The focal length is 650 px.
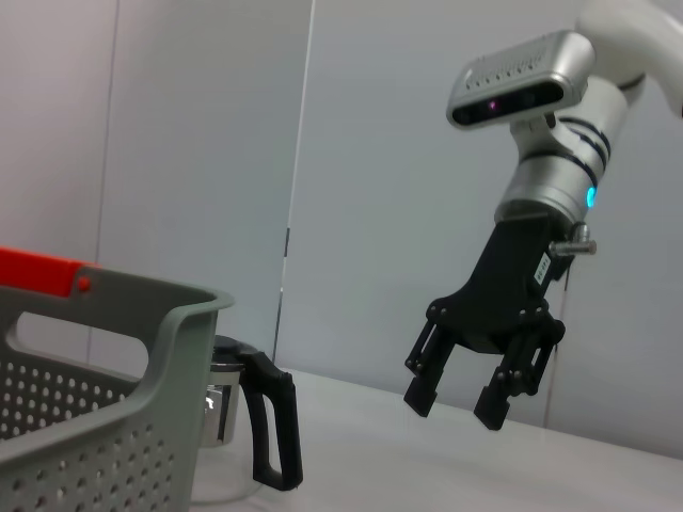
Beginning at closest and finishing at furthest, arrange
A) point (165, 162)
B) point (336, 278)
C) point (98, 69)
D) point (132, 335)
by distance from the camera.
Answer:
point (132, 335), point (98, 69), point (165, 162), point (336, 278)

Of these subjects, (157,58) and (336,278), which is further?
(336,278)

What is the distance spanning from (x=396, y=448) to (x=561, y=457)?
0.19m

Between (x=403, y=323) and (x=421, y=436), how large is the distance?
0.673ft

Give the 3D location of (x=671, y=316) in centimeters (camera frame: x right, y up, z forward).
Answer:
(41.5, -6.8, 80.9)

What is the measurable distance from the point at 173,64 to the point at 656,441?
721 millimetres

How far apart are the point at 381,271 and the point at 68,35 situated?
51.8 cm

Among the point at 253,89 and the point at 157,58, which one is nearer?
the point at 157,58

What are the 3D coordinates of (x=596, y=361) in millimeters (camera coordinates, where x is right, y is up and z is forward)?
(334, -128, 838)

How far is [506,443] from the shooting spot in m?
0.76

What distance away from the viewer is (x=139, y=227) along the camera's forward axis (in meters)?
0.65

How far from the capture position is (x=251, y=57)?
0.80 metres

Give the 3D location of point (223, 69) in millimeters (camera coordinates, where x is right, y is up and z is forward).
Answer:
(-128, 221, 754)

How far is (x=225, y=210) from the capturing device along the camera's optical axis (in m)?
0.80

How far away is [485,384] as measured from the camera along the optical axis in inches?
34.62

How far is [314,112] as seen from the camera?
0.95m

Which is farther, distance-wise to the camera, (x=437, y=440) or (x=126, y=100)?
(x=437, y=440)

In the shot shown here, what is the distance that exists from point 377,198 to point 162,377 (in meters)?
0.67

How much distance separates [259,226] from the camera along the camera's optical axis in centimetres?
89.1

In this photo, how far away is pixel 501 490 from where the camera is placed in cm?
62.4

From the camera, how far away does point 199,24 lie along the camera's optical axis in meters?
0.70

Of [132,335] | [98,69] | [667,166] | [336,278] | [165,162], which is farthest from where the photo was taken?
[336,278]

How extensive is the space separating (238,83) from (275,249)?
0.831 feet
